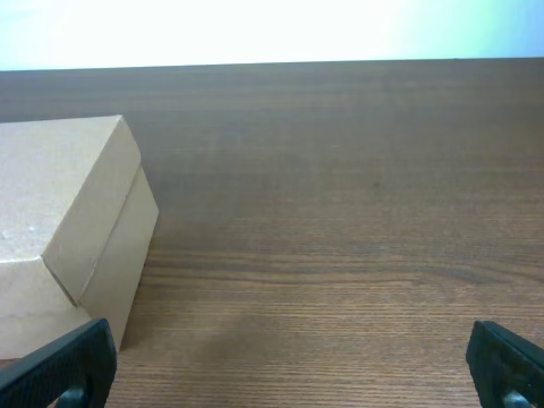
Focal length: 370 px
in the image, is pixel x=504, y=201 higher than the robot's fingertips Yes.
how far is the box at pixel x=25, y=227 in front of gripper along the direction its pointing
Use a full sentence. The box at pixel x=25, y=227 lies ahead of the gripper tips, along the gripper axis, by 9 centimeters.
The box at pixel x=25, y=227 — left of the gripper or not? yes
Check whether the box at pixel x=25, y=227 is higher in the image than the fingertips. Yes.
